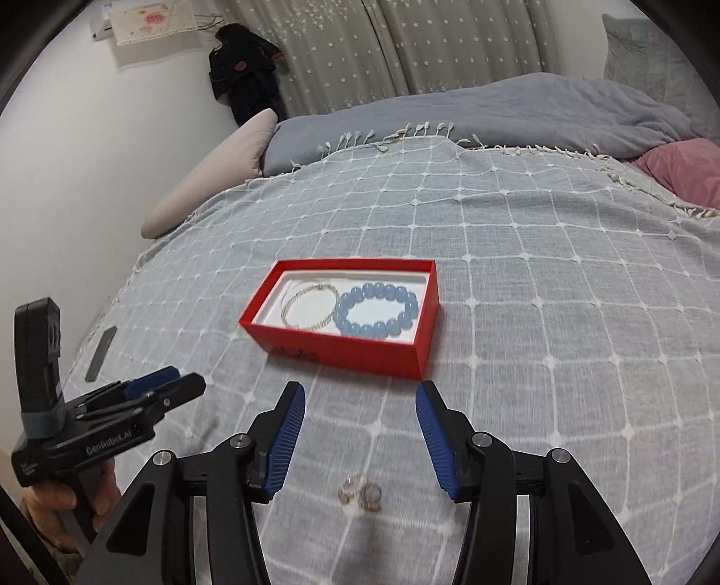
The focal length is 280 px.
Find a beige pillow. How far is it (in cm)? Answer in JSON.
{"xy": [212, 176], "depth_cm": 76.0}
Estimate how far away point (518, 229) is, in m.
0.314
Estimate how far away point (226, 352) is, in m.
0.323
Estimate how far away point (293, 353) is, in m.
0.274
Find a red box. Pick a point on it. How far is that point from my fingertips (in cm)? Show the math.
Where the fingertips would meet: at (363, 393), depth: about 12.9 cm
Red box: at (360, 351), depth: about 22.0 cm
Ahead = object depth - fingertip depth = 22.0 - 12.9 = 9.1 cm
Right of the fingertips: about -0.2 cm
Down from the fingertips: about -0.9 cm
Distance = sqrt(ahead^2 + right^2 + down^2) = sqrt(9.1^2 + (-0.2)^2 + (-0.9)^2) = 9.1 cm
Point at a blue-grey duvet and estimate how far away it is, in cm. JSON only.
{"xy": [473, 108], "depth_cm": 66.4}
